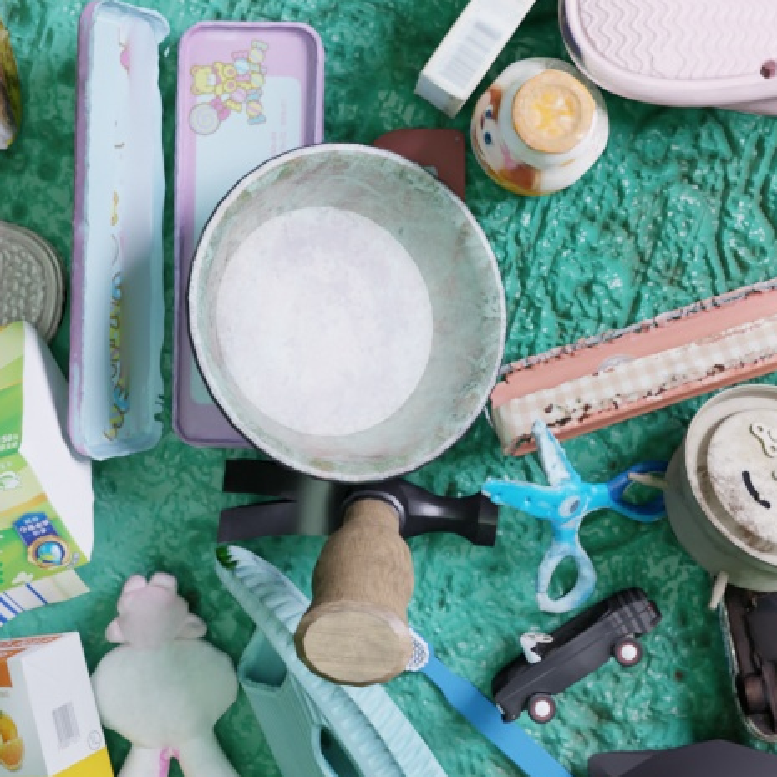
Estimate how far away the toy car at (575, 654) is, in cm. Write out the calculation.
Opposite edges: (499, 707), (657, 605)
Actual size ≈ 9.2 cm
Size in the image = √((657 - 499)² + (707 - 605)²) = 188 px
Focal length ≈ 1530 px
Distance = focal length · actual size / size in the image = 1530 · 9.2 / 188 = 74.9 cm
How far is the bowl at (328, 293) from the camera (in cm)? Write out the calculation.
Opposite edges: (345, 144), (347, 484)
Actual size ≈ 15.9 cm
Size in the image = √((347 - 345)² + (484 - 144)²) = 340 px
Distance = focal length · actual size / size in the image = 1530 · 15.9 / 340 = 71.5 cm
